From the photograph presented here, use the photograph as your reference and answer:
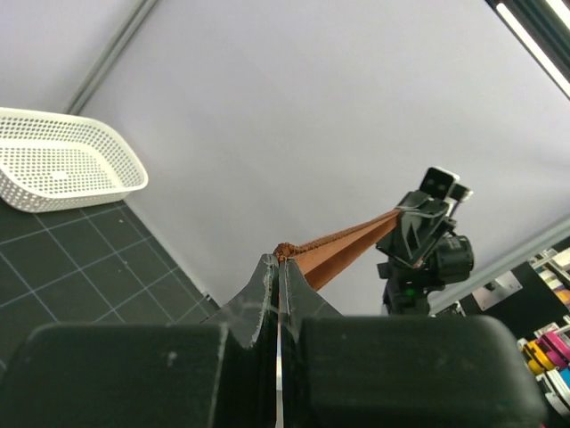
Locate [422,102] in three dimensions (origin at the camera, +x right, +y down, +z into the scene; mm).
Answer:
(301, -251, 766)

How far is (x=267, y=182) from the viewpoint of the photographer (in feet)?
2.979

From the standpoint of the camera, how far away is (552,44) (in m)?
0.665

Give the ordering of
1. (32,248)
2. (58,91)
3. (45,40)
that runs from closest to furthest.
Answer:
(32,248), (45,40), (58,91)

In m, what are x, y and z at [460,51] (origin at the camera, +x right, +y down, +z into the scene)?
(0.367, -0.345, 0.725)

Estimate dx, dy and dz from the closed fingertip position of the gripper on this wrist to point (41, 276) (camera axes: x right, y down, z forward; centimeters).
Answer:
(-45.4, 9.6, 49.8)

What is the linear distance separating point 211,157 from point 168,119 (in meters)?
0.154

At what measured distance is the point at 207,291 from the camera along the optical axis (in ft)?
3.171

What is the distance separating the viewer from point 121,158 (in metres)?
0.963

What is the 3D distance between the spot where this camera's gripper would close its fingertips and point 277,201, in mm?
769

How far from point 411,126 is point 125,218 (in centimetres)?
73.9

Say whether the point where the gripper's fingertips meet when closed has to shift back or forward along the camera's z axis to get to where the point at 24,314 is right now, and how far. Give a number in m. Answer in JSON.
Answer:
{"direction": "forward", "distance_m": 0.438}

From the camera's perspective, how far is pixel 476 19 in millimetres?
705

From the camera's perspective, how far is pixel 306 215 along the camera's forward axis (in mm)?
905

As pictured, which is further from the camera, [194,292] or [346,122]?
[194,292]

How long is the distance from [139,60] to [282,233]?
58.9cm

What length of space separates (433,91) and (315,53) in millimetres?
275

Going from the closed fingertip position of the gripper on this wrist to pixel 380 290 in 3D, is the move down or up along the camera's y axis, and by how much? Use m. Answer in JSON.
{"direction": "down", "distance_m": 0.172}

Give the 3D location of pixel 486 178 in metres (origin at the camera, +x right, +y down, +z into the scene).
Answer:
(0.450, -0.083, 0.777)

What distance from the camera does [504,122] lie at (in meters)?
0.739

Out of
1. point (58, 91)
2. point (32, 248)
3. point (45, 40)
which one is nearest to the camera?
point (32, 248)

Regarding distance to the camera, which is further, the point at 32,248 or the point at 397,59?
the point at 397,59

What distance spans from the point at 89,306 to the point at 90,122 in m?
0.498

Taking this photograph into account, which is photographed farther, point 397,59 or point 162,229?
point 162,229

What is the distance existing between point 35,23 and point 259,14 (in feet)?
1.525

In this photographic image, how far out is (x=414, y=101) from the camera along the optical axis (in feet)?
2.526

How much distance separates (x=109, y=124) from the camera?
3.218ft
